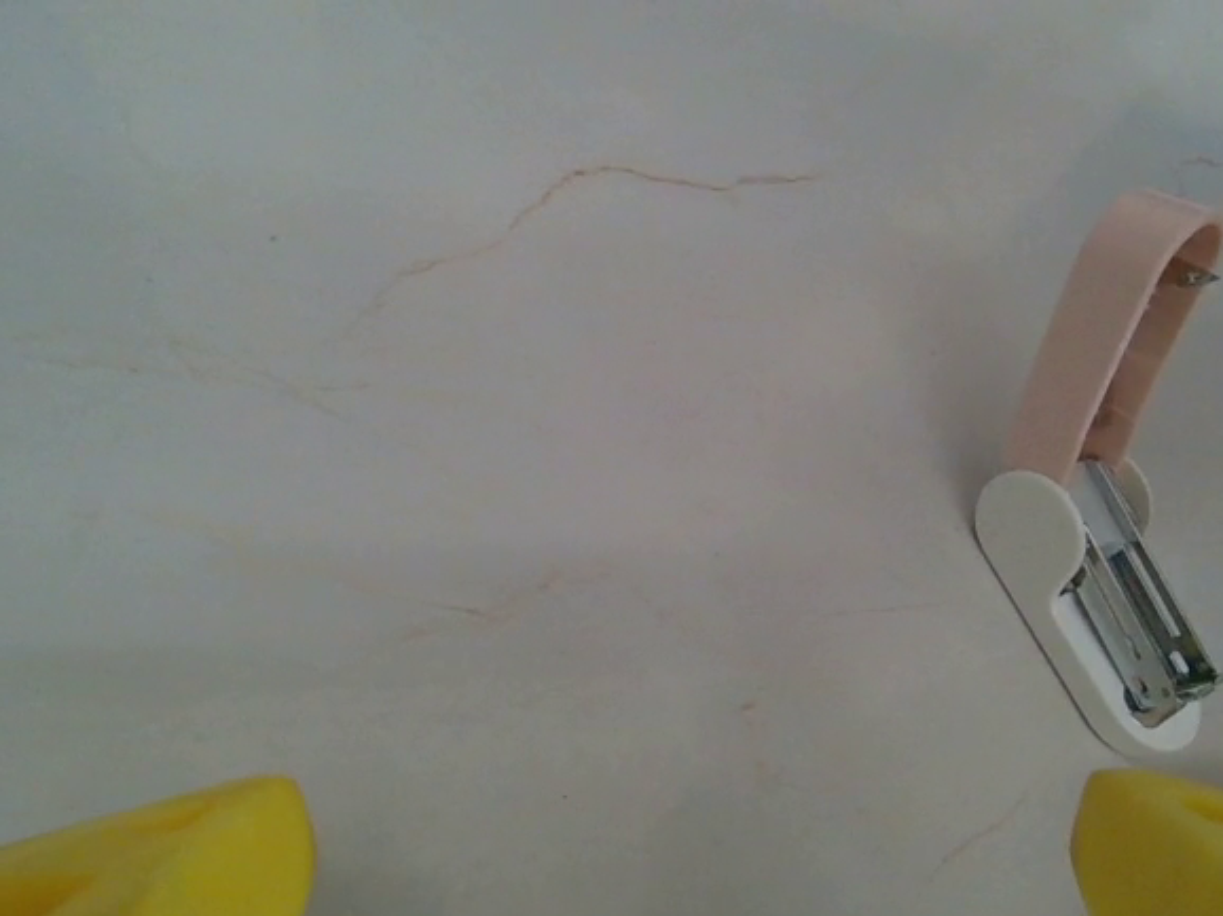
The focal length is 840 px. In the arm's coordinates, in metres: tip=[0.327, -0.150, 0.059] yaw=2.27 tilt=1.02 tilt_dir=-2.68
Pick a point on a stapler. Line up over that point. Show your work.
Stapler: at (1097, 582)
Where the gripper would land: (593, 861)
Gap right in the picture ~ 0.097 m
Gap up in the picture ~ 0.053 m
Picture right, in the arm's axes = (cos(yaw), sin(yaw)) = (cos(2.27), sin(2.27)) = (-0.644, 0.765)
Picture up, in the arm's axes = (-sin(yaw), cos(yaw)) = (-0.765, -0.644)
Move = gap right * picture right + gap up * picture up = 0.097 * (-0.644, 0.765) + 0.053 * (-0.765, -0.644) = (-0.103, 0.040) m
Target = tip + move = (0.327, -0.150) + (-0.103, 0.040) = (0.224, -0.110) m
Length of the move = sqrt((-0.103)**2 + 0.040**2) = 0.110 m
Already lined up (within 0.02 m)? 0.110 >= 0.02, so no
